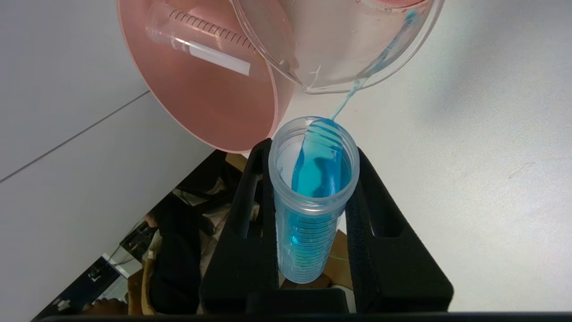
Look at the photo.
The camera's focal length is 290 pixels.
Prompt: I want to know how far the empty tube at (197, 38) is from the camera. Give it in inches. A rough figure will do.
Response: 9 inches

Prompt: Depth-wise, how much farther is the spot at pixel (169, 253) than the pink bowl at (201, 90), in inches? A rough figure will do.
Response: 23 inches

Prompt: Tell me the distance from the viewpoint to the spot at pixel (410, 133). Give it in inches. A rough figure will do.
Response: 9 inches

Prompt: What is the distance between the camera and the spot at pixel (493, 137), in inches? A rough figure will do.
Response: 8 inches

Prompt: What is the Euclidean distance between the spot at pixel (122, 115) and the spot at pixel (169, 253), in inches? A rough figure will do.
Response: 23 inches

